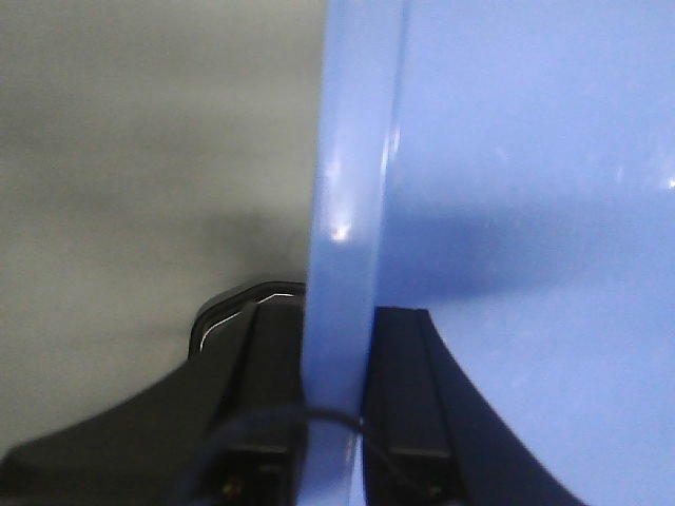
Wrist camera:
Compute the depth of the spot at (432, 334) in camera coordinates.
about 10.0 centimeters
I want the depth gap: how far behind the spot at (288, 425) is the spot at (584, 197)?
about 6.5 centimeters
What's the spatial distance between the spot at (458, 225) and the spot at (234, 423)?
about 8.5 centimeters
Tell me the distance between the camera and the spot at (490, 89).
about 13.2 centimeters
